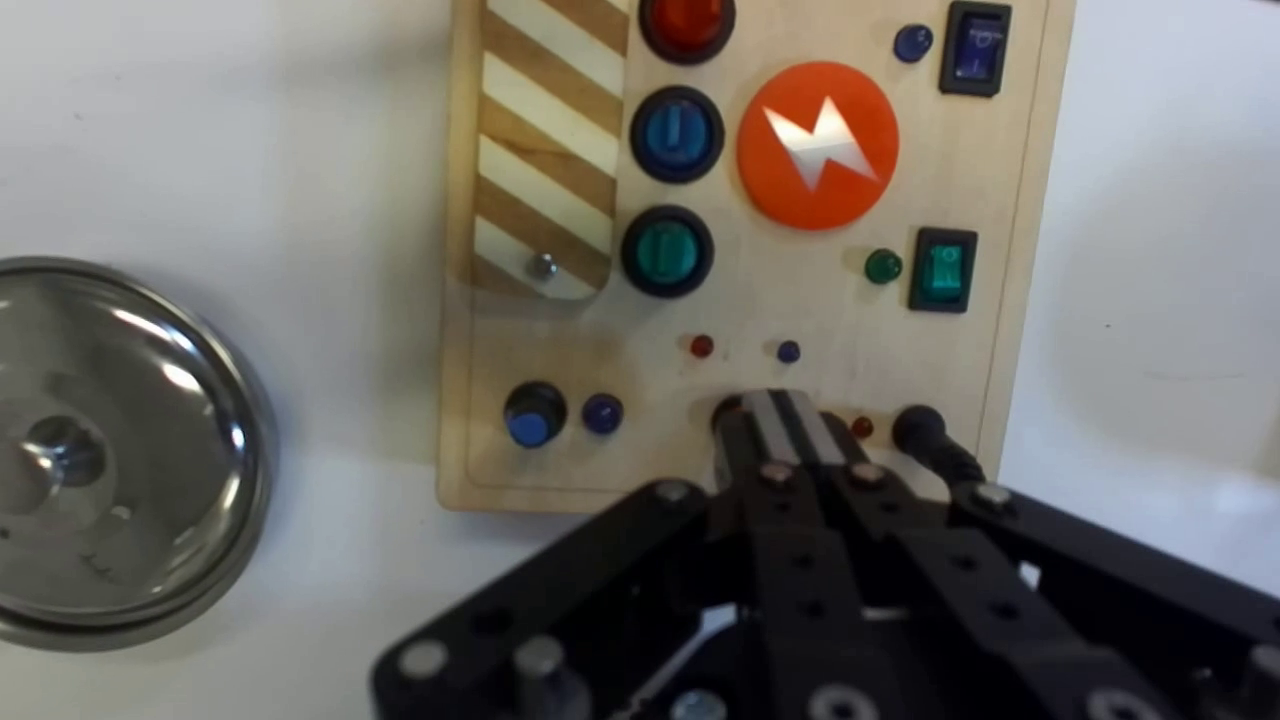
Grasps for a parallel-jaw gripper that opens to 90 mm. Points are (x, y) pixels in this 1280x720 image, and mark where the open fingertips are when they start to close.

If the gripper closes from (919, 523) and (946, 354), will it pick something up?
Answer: Yes

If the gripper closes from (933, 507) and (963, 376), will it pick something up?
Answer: Yes

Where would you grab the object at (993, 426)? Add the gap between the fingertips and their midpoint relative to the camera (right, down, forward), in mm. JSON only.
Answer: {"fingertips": [[954, 480], [961, 384]], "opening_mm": 26, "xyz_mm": [82, 19, 191]}

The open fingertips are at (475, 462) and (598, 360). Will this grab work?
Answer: Yes

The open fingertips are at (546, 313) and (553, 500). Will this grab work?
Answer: Yes

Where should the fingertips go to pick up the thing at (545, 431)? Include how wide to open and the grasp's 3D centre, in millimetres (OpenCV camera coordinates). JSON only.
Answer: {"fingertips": [[531, 347], [543, 469]], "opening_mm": 32, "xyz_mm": [-26, 12, 182]}

